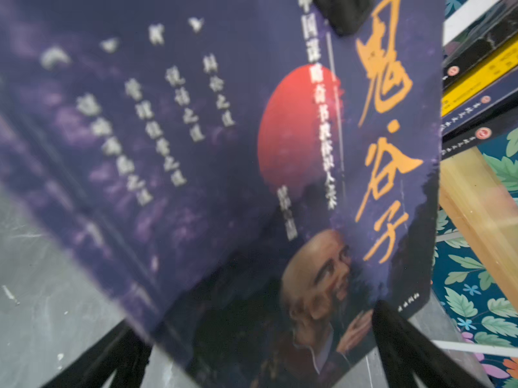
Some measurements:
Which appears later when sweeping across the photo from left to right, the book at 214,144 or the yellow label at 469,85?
the yellow label

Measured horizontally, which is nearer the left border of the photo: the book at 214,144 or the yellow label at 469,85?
the book

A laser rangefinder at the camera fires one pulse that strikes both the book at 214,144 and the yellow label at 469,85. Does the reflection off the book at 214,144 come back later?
no

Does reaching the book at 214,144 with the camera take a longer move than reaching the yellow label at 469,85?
no

